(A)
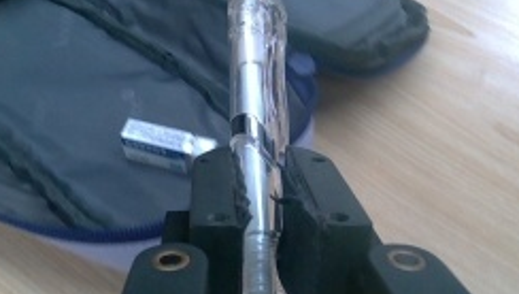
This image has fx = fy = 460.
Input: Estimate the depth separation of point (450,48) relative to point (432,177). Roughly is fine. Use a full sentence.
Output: The additional distance from the camera to point (450,48), beyond point (432,177), is 0.05 m.
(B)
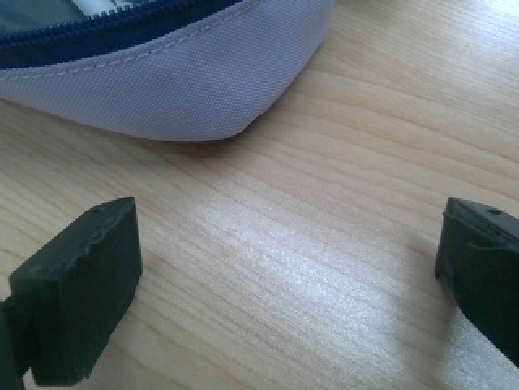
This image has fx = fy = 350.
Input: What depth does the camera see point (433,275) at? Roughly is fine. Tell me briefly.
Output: Point (433,275) has a depth from the camera of 0.10 m.
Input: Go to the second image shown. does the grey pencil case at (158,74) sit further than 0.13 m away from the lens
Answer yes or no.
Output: no
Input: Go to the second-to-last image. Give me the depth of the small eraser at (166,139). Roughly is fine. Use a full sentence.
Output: The range from the camera to the small eraser at (166,139) is 0.20 m.
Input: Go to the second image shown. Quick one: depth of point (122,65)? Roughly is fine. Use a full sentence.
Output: The distance between the camera and point (122,65) comes out to 0.08 m.
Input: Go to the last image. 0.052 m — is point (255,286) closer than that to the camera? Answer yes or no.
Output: no
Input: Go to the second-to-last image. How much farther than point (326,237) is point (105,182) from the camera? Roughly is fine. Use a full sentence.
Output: The depth of point (105,182) exceeds that of point (326,237) by 0.13 m.
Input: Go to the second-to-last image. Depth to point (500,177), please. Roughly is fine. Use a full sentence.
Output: From where the picture was taken, point (500,177) is about 0.23 m away.
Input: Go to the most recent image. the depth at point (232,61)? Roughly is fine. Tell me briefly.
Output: Looking through the camera, point (232,61) is about 0.10 m away.
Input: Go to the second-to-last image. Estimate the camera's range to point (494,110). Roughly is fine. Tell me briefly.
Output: Point (494,110) has a depth from the camera of 0.25 m.
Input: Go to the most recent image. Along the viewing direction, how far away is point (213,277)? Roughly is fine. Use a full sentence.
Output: Seen from the camera, point (213,277) lies at a depth of 0.10 m.
